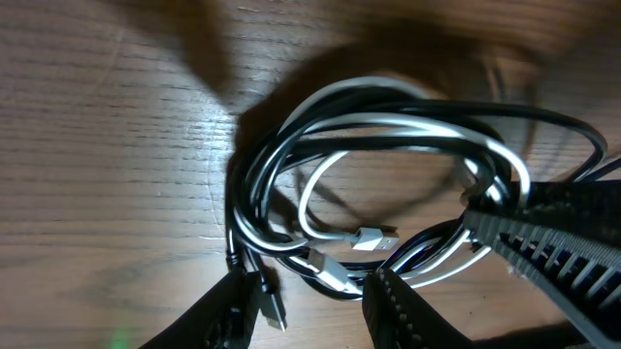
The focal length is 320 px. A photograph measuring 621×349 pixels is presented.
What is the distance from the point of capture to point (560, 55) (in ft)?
0.41

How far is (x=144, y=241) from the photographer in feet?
0.47

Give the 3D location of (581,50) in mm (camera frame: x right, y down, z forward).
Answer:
(109, -50, 126)

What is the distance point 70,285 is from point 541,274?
0.21 meters

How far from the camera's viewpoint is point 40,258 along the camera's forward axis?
0.14 m

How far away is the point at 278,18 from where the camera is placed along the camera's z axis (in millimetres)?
95

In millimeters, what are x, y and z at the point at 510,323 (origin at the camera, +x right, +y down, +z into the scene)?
(214, 160, 337)

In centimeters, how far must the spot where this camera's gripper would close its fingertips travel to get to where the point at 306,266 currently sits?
5.0

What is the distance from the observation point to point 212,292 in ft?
0.25

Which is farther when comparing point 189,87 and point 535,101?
point 535,101

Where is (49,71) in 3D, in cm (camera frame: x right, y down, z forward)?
(-7.7, -3.1, 9.2)

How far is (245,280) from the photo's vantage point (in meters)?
0.09

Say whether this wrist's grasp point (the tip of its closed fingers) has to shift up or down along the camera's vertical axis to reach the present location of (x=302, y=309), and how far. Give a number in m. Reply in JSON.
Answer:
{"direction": "down", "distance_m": 0.060}

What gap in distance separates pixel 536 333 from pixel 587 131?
35.1 centimetres

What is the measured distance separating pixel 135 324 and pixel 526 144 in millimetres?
240

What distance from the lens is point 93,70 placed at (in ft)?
0.31

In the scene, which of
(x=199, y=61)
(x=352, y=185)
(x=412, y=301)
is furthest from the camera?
(x=352, y=185)

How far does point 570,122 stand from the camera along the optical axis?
13.4 centimetres

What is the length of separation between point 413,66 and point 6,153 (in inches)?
5.68

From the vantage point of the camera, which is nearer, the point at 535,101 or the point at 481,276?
the point at 535,101

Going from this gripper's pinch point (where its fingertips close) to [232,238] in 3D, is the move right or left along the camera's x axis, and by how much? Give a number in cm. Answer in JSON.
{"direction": "left", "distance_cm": 3.5}

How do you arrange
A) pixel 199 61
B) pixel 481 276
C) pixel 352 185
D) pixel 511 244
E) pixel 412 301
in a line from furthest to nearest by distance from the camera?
pixel 481 276
pixel 352 185
pixel 511 244
pixel 199 61
pixel 412 301

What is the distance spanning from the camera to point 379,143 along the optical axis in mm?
114

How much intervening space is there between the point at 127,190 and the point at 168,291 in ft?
0.25

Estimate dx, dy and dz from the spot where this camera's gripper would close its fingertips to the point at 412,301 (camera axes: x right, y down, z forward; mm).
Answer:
(24, -5, -24)
